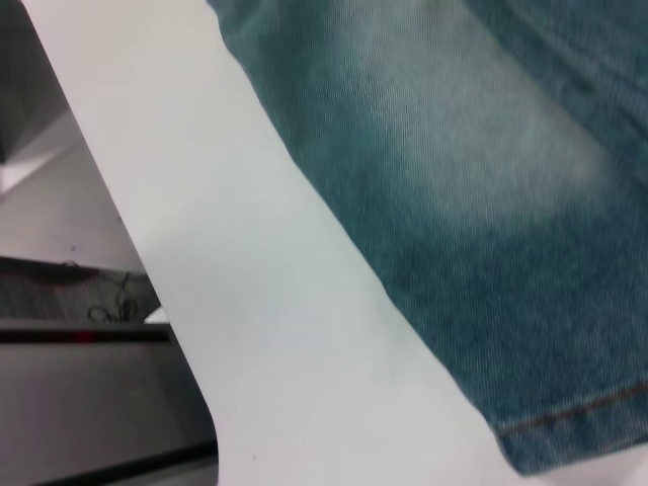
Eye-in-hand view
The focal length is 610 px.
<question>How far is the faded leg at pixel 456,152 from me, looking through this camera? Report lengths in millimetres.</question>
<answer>Approximately 249 mm.</answer>
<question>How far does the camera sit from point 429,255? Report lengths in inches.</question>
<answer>Approximately 9.7 in.</answer>
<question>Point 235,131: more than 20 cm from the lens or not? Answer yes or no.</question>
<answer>Yes.</answer>
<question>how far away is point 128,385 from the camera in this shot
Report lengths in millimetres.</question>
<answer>Approximately 626 mm.</answer>
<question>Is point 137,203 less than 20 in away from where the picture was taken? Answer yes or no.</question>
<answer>Yes.</answer>
